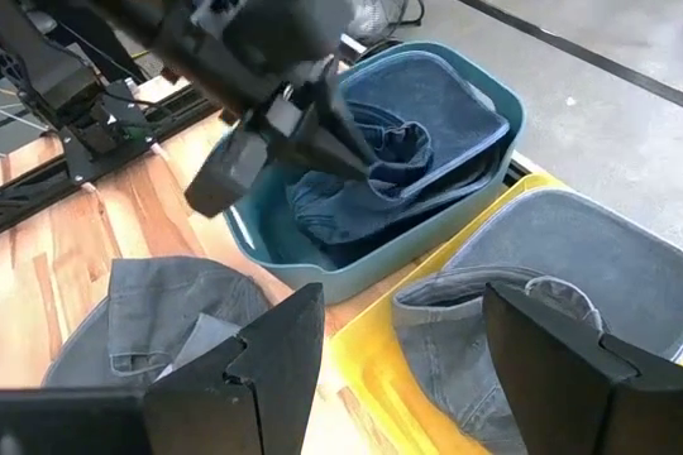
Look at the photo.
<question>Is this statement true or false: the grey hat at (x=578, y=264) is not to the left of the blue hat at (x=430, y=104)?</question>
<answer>true</answer>
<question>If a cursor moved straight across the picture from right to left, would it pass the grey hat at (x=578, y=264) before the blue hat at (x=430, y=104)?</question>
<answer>yes</answer>
